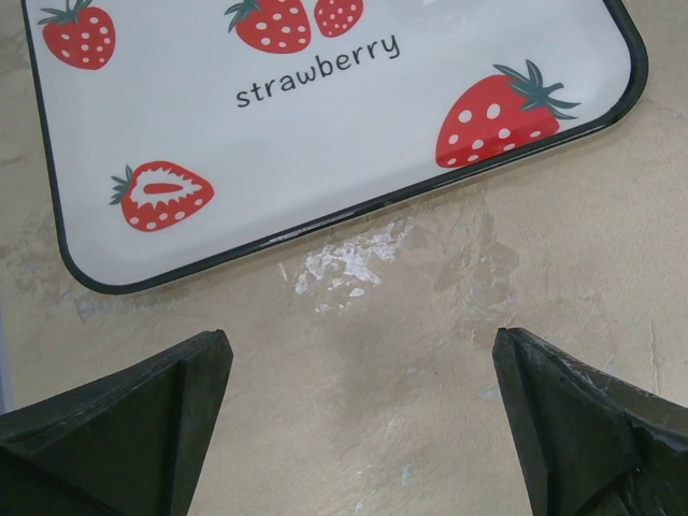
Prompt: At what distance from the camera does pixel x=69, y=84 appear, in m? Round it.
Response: 0.33 m from the camera.

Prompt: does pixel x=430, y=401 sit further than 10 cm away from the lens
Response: yes

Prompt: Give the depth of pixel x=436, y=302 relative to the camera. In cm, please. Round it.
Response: That's 25 cm.

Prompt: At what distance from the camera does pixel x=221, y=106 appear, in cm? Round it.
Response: Roughly 30 cm.

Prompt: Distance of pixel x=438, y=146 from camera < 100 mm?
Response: no

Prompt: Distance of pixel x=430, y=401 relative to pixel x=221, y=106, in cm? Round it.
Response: 22 cm

